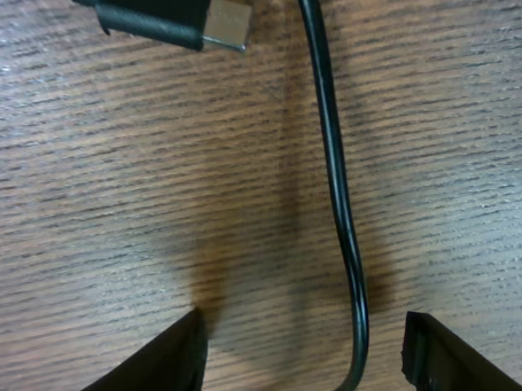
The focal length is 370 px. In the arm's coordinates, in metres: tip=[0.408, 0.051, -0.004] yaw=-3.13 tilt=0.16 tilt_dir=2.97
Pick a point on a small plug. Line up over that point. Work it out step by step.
Small plug: pixel (184, 17)
Where the gripper would land: (307, 312)
Error right in the picture ≈ -0.021 m
Error up in the picture ≈ 0.072 m
Picture right, in the arm's axes = (cos(yaw), sin(yaw)) = (cos(-3.13), sin(-3.13)) = (-1.000, -0.012)
Picture up, in the arm's axes = (-sin(yaw), cos(yaw)) = (0.012, -1.000)
Move = error right × picture right + error up × picture up = -0.021 × (-1.000, -0.012) + 0.072 × (0.012, -1.000) = (0.022, -0.072) m
New position = tip + move = (0.408, 0.051) + (0.022, -0.072) = (0.430, -0.021) m
Distance to move = √(0.022² + (-0.072)²) = 0.075 m
Lined up to begin with (within 0.02 m)? 0.075 ≥ 0.02, so no
